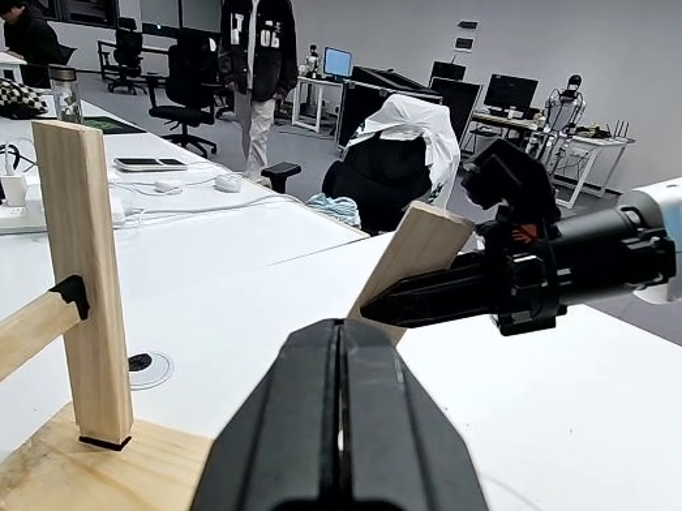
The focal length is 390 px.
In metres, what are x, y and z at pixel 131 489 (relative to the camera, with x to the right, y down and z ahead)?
(-0.137, 0.152, 0.240)

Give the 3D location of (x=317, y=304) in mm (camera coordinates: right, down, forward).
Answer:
(-31, 65, 517)

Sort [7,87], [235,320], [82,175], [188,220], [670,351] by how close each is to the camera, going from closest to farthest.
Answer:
[82,175], [235,320], [670,351], [188,220], [7,87]

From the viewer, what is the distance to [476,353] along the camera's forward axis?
475mm

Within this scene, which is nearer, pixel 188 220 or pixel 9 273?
pixel 9 273

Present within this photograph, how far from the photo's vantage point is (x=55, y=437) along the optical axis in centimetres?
27.0

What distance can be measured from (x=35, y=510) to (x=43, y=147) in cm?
21.2

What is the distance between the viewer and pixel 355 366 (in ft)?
0.234

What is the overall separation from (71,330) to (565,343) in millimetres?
556

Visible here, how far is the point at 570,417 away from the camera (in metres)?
0.402

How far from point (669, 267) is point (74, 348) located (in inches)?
13.06

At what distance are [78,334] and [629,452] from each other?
1.588ft

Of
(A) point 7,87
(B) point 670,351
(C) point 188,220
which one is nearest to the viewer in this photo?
(B) point 670,351

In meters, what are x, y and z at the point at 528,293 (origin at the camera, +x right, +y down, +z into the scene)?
(0.095, 0.020, 0.202)

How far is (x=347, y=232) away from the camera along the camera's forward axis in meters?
0.758

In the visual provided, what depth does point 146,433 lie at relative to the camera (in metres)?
0.283

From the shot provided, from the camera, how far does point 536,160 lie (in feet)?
0.681

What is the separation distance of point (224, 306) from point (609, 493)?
43.1 centimetres

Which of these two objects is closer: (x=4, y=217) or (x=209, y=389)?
(x=209, y=389)

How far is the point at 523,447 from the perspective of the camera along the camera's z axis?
13.95 inches

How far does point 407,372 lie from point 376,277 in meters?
0.157

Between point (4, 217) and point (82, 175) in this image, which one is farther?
point (4, 217)

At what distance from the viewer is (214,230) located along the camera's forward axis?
67.6cm
